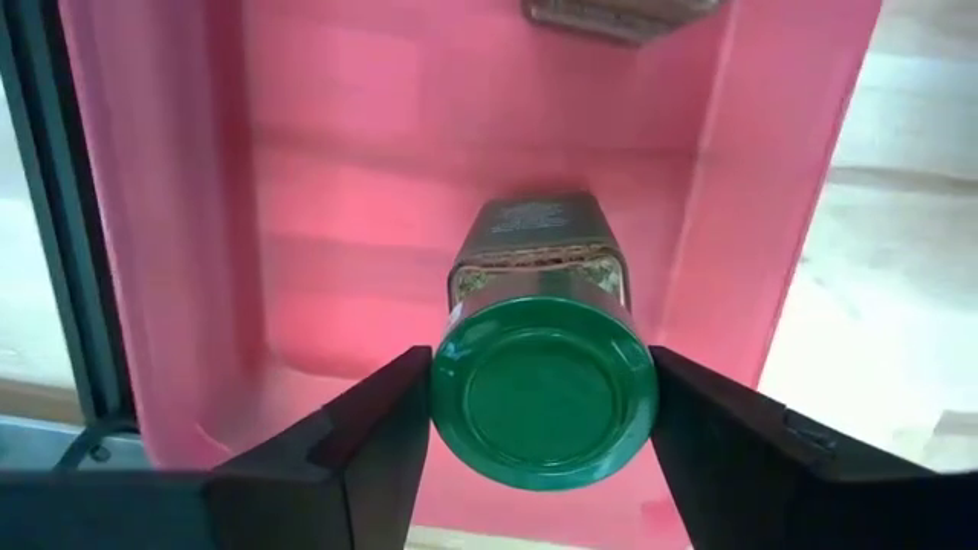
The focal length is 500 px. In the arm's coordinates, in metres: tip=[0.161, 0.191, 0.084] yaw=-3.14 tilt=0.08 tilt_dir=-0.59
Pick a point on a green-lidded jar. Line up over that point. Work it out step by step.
Green-lidded jar: pixel (544, 390)
Where the gripper would land: (539, 366)
Gap right in the picture ≈ 0.000 m
Gap up in the picture ≈ 0.004 m
Picture right, in the arm's axes = (cos(yaw), sin(yaw)) = (cos(-3.14), sin(-3.14)) = (-1.000, -0.002)
Picture up, in the arm's axes = (-sin(yaw), cos(yaw)) = (0.002, -1.000)
Move = gap right × picture right + gap up × picture up = 0.000 × (-1.000, -0.002) + 0.004 × (0.002, -1.000) = (0.000, -0.004) m
New position = tip + move = (0.161, 0.191) + (0.000, -0.004) = (0.161, 0.187) m
Length of the move = √(0.000² + (-0.004)²) = 0.004 m
Lined up already (within 0.02 m)? 0.004 < 0.02, so yes
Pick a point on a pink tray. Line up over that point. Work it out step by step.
Pink tray: pixel (310, 127)
Where the gripper would land: (539, 366)
Gap right in the picture ≈ -0.085 m
Gap up in the picture ≈ 0.050 m
Picture right, in the arm's axes = (cos(yaw), sin(yaw)) = (cos(-3.14), sin(-3.14)) = (-1.000, -0.002)
Picture up, in the arm's axes = (-sin(yaw), cos(yaw)) = (0.002, -1.000)
Move = gap right × picture right + gap up × picture up = -0.085 × (-1.000, -0.002) + 0.050 × (0.002, -1.000) = (0.085, -0.050) m
New position = tip + move = (0.161, 0.191) + (0.085, -0.050) = (0.246, 0.141) m
Length of the move = √(0.085² + (-0.050)²) = 0.099 m
Lined up already (within 0.02 m)? 0.099 ≥ 0.02, so no
